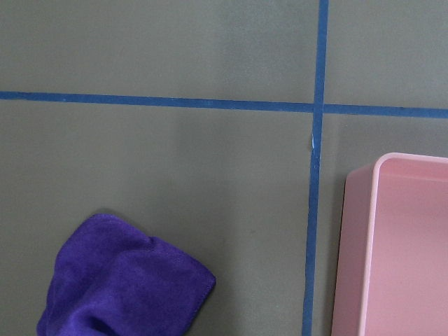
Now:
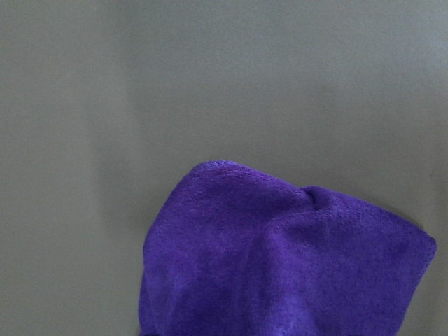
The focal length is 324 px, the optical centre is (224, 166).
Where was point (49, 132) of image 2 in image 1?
[21, 182]
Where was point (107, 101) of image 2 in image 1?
[55, 171]
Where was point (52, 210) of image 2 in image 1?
[14, 225]
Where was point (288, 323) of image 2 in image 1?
[101, 301]
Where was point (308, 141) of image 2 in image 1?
[159, 211]
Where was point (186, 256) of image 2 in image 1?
[79, 264]
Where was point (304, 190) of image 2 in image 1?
[150, 238]
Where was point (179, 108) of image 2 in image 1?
[93, 181]
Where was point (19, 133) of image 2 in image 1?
[6, 180]
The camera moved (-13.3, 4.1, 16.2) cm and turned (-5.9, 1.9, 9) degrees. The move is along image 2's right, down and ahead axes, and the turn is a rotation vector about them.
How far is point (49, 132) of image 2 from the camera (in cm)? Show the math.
In image 1: (21, 182)
Lens distortion: small
With the camera's turn undone = (21, 182) rotated by (5.9, -1.9, -9) degrees = (9, 182)
Shift in y = 182 − 132 = 50 px
Pixels from centre = 182 − 166 = 16 px
Depth = (focal length × move down − pixels from centre × move ahead) / shift = (324 × 4.1 − 16 × 16.2) / 50 = (1328.4 − 259.2) / 50 = 1069.2 / 50 = 21.4 cm
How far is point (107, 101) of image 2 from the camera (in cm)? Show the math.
In image 1: (55, 171)
Lens distortion: small
With the camera's turn undone = (55, 171) rotated by (5.9, -1.9, -9) degrees = (42, 165)
Shift in x = 42 − 107 = -65 px
Pixels from centre = 42 − 224 = -182 px
Depth = (focal length × move right − pixels from centre × move ahead) / shift = (324 × (-13.3) − (-182) × 16.2) / (-65) = (-4309.2 − (-2948.4)) / (-65) = -1360.8 / (-65) = 20.9 cm
